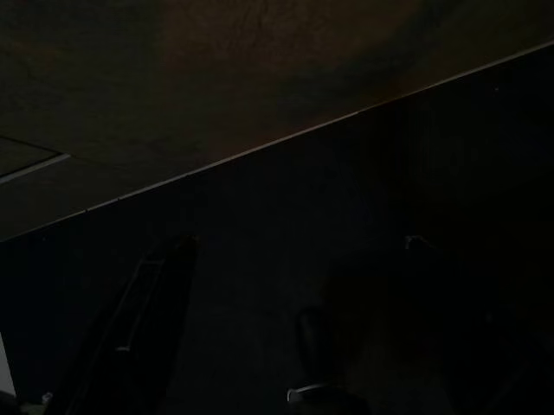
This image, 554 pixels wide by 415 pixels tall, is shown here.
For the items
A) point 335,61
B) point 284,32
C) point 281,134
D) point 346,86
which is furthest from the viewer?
point 281,134

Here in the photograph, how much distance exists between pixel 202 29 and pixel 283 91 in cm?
18.1

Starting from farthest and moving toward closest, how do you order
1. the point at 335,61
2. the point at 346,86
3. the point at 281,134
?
1. the point at 281,134
2. the point at 346,86
3. the point at 335,61

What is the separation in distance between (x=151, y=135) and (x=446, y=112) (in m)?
0.531

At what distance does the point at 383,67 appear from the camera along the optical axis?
1.509 ft

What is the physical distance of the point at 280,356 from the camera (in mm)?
674

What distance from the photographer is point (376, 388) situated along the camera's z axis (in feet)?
2.117

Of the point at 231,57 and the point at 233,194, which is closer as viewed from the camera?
the point at 231,57

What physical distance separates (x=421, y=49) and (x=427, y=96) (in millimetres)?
240

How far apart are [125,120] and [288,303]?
457 millimetres

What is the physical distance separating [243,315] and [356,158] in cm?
37.3

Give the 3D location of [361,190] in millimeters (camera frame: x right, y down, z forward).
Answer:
(160, -28, 671)

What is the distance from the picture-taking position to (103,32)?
227 millimetres

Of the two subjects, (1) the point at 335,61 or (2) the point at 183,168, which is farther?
(2) the point at 183,168

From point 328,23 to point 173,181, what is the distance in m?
0.481

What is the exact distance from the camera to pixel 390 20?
33.6cm

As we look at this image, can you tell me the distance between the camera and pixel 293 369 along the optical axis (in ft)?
2.192

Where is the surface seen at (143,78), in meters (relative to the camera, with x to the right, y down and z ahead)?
(-0.112, -0.106, 0.295)

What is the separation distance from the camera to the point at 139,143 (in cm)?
44.0

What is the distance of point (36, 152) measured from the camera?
0.367 m

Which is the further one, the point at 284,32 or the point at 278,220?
the point at 278,220

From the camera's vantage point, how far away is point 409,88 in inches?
23.38

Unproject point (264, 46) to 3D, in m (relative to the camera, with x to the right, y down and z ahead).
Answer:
(-0.011, -0.139, 0.307)
